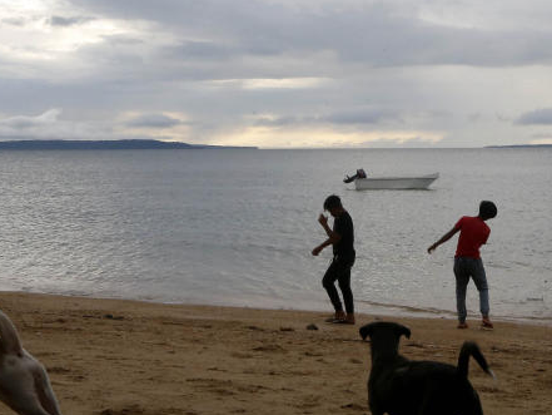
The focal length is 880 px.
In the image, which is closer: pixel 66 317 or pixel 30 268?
pixel 66 317

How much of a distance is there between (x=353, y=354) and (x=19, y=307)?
704 centimetres

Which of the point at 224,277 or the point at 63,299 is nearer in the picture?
the point at 63,299

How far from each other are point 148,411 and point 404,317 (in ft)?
32.5

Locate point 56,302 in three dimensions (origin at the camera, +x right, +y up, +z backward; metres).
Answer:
(-4.05, -1.80, -17.14)

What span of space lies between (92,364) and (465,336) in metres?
5.92

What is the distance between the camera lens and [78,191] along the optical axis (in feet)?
252

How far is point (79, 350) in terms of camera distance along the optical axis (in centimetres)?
1021

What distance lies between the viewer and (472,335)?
514 inches

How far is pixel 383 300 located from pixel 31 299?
24.0 feet

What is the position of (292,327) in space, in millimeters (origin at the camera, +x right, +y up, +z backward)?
(256, -1868, -13652)

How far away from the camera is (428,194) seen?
78418mm

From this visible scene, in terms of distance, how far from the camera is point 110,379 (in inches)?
336

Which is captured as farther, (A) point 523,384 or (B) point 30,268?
(B) point 30,268

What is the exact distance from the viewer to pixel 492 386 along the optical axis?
341 inches

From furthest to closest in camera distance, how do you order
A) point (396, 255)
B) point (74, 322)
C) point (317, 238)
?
point (317, 238) > point (396, 255) > point (74, 322)

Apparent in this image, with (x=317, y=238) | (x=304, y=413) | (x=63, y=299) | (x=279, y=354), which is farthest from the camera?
(x=317, y=238)

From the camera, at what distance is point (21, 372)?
17.1 feet

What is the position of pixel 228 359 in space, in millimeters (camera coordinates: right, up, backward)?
(-526, -1703, -9948)

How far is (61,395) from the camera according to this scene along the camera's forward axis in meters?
7.71

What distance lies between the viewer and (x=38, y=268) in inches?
995

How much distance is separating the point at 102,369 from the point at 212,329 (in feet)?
13.1

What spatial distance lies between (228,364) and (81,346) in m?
1.94
